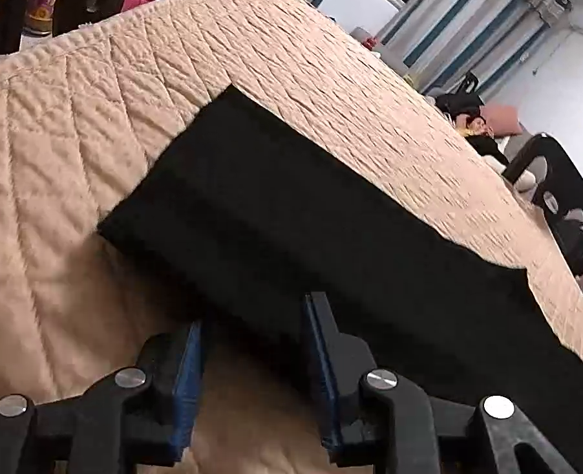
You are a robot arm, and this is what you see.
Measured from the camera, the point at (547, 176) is 862 millimetres away.
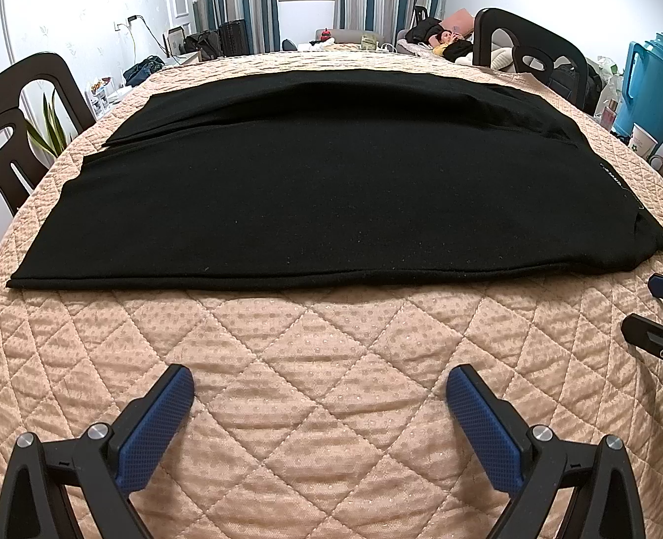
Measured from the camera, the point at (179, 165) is 192 millimetres away.
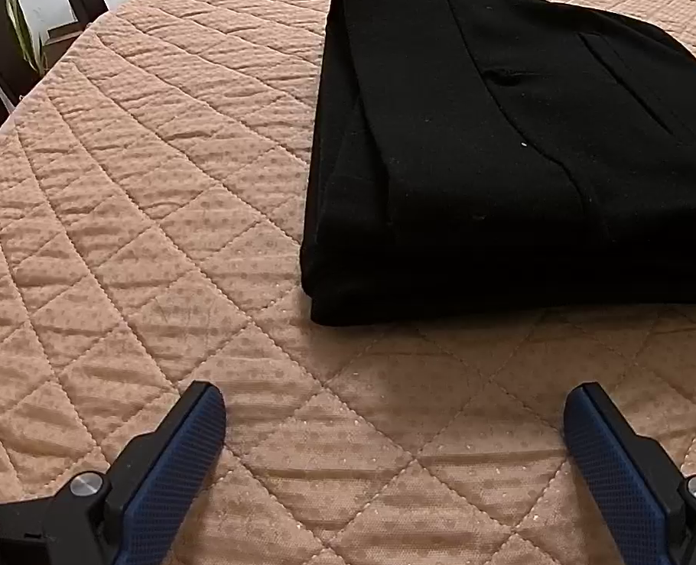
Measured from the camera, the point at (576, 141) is 132 millimetres away.
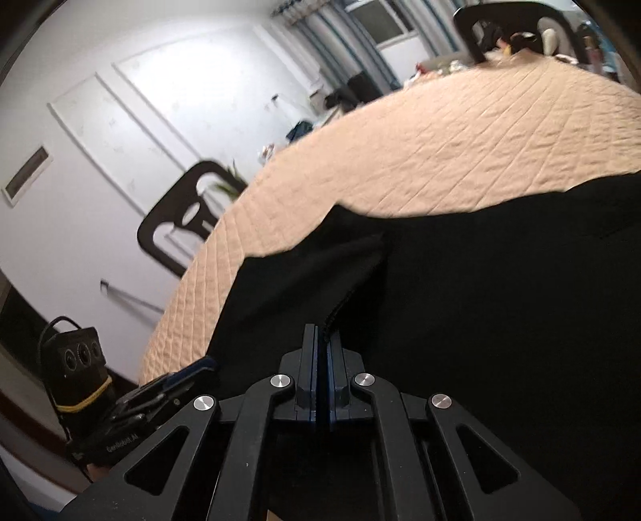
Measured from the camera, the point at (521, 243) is 101 millimetres away.
